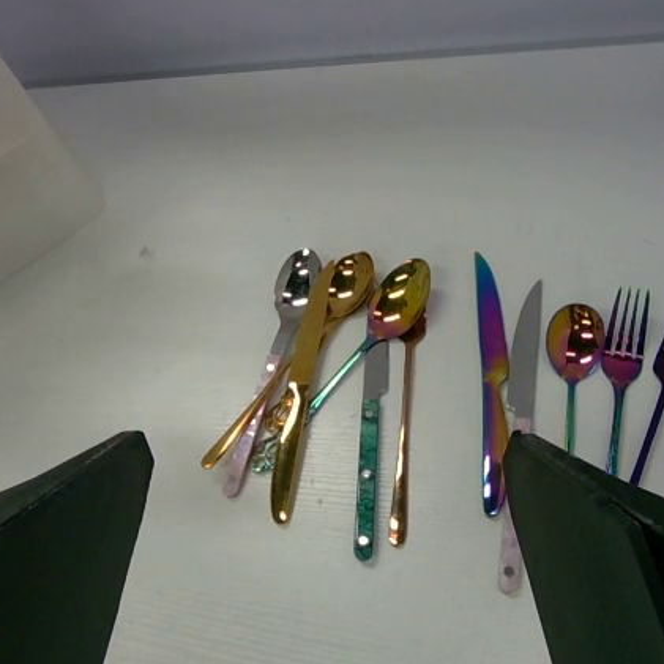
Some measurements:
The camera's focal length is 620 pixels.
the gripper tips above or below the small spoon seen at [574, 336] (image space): below
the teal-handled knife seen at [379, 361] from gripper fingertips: 0.329m
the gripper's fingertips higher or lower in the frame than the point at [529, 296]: lower
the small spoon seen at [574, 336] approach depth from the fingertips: 0.212m
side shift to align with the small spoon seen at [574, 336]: 0.173m to the right
